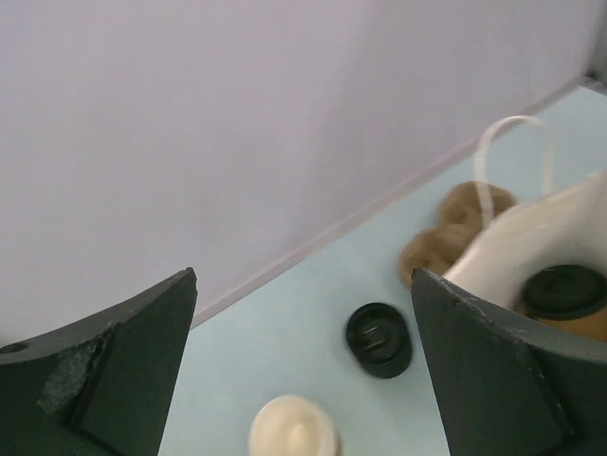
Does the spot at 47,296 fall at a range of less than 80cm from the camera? Yes
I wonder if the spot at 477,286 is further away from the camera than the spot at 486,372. Yes
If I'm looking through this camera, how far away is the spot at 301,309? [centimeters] 65.5cm
